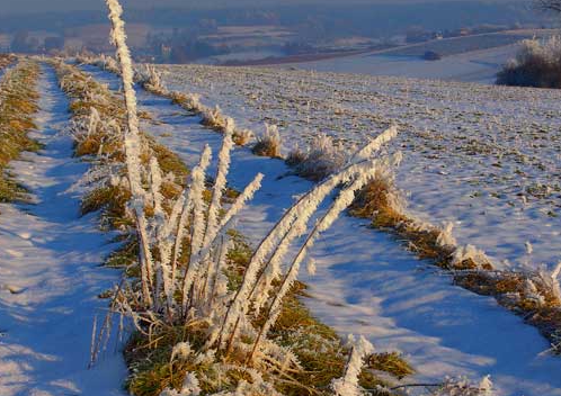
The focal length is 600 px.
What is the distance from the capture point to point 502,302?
595 centimetres

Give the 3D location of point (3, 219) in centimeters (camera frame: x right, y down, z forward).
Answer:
(-325, 26, 705)

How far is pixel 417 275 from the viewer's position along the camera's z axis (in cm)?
670

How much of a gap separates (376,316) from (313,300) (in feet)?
2.08

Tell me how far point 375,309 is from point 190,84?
2386 cm

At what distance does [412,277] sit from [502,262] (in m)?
0.96

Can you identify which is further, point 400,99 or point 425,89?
point 425,89

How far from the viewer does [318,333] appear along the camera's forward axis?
491 cm

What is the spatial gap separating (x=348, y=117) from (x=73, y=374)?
16287 millimetres

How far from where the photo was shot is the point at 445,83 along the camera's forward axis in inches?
1393

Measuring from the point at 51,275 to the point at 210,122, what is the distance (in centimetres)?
1085

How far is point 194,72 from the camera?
36.3 meters

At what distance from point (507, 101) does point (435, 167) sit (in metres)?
15.0

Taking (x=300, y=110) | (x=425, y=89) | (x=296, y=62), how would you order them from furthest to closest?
(x=296, y=62)
(x=425, y=89)
(x=300, y=110)

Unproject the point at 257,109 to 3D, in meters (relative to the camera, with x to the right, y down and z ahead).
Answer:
(-0.80, -3.05, 20.83)

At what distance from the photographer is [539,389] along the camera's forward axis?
461 cm

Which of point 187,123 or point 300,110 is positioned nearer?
point 187,123

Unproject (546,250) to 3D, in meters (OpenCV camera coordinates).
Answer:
(3.36, 0.66, 7.61)

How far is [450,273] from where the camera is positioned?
21.8ft

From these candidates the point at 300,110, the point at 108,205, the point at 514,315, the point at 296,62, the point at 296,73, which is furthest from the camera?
the point at 296,62

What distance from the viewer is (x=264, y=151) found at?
12.7 metres

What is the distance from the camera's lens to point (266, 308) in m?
5.07
